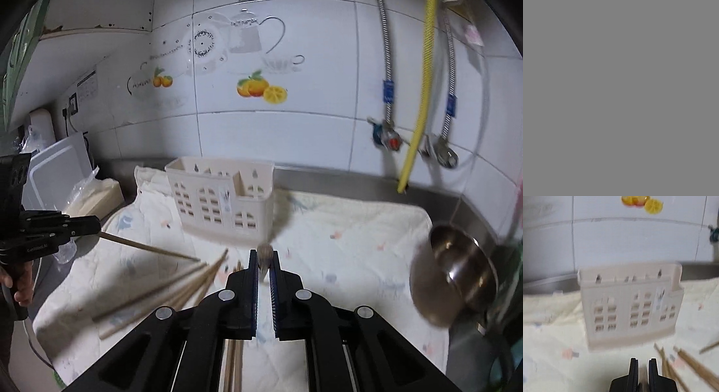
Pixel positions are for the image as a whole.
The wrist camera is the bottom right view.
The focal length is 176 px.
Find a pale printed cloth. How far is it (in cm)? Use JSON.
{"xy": [542, 363], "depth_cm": 27.7}
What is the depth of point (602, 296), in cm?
25.9
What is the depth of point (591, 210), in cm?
28.8
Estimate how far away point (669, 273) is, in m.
0.350
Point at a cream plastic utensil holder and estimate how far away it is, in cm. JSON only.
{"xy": [630, 309], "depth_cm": 29.2}
